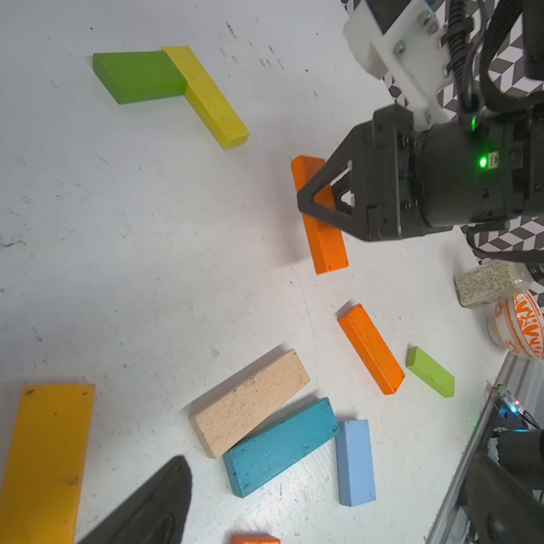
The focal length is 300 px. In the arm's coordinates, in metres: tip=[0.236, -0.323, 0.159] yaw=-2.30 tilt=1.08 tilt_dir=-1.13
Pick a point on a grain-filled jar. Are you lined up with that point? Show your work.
Grain-filled jar: pixel (492, 282)
Spot straight below the gripper: (186, 459)
Error right in the picture: about 0.363 m
Error up in the picture: about 0.205 m
Picture right, in the arm's axes = (cos(yaw), sin(yaw)) = (cos(-2.30), sin(-2.30)) = (-0.666, -0.746)
Picture up, in the arm's axes = (-sin(yaw), cos(yaw)) = (0.746, -0.666)
Move = error right * picture right + error up * picture up = 0.363 * (-0.666, -0.746) + 0.205 * (0.746, -0.666) = (-0.089, -0.407) m
New position = tip + move = (0.236, -0.323) + (-0.089, -0.407) = (0.147, -0.730) m
Length of the move = sqrt((-0.089)^2 + (-0.407)^2) = 0.417 m
Lined up (within 0.02 m)? 0.417 >= 0.02, so no
